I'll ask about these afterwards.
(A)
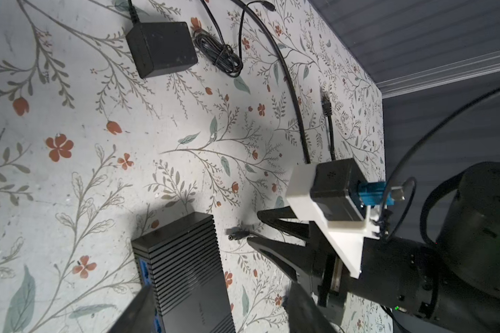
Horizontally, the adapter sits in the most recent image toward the left.
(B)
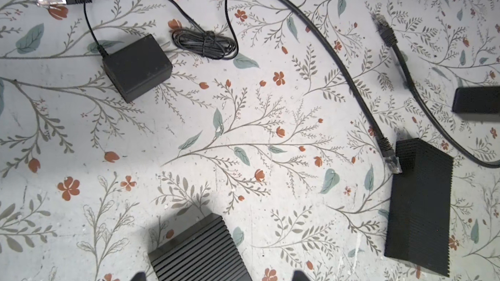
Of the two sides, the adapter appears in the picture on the left.
